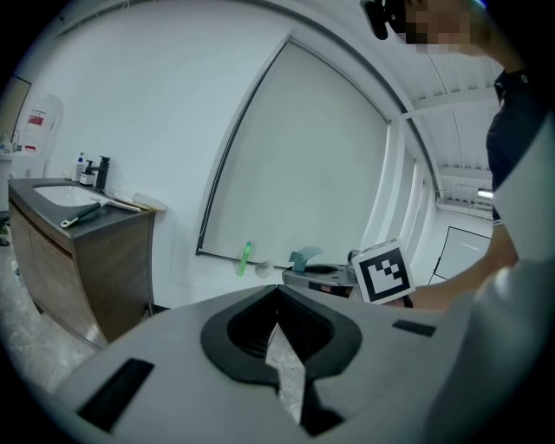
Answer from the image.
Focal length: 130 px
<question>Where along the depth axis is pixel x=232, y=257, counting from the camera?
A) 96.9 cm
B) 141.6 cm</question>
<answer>A)</answer>
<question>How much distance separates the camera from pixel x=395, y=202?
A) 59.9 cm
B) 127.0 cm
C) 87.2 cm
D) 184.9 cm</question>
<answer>B)</answer>
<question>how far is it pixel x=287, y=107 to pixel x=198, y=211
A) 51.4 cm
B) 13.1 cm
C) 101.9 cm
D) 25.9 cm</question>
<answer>C)</answer>
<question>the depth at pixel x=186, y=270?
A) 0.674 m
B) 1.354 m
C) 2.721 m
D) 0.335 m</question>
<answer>A)</answer>
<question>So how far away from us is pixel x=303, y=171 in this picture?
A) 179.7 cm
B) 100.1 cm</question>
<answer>B)</answer>
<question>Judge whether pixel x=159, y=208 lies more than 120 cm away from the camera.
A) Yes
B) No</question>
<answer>B)</answer>
